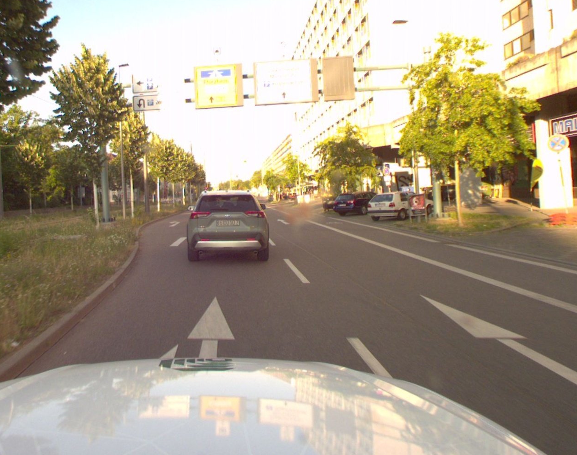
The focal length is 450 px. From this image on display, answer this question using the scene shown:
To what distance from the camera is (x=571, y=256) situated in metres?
11.4

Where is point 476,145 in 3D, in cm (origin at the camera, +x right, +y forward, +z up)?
(586, 1613, 271)

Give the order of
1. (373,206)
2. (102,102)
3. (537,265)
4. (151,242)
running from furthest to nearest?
(373,206) > (102,102) > (151,242) > (537,265)

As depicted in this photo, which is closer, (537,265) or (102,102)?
(537,265)

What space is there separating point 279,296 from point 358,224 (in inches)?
641

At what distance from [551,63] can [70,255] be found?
20.2 metres

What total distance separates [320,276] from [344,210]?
21386mm

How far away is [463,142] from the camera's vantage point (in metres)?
16.4

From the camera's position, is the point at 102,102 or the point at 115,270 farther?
the point at 102,102

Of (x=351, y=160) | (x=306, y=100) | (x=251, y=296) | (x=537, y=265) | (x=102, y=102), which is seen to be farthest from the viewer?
(x=351, y=160)

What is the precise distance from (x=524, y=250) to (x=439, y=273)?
440 cm

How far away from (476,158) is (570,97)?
10634 mm

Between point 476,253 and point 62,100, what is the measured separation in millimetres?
14438

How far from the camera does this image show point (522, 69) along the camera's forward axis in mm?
21951

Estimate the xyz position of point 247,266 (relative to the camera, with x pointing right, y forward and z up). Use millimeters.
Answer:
(-962, 9684, -818)

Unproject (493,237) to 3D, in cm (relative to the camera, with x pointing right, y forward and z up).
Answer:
(593, 1539, -23)

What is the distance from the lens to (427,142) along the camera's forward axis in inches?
690

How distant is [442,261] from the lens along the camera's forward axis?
10.9 m

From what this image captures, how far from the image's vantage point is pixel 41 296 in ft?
16.8

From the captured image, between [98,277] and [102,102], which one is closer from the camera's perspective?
[98,277]

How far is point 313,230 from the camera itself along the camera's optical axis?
19.4m

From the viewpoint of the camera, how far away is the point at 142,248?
1285 cm

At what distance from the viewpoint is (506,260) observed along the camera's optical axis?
11.1 meters
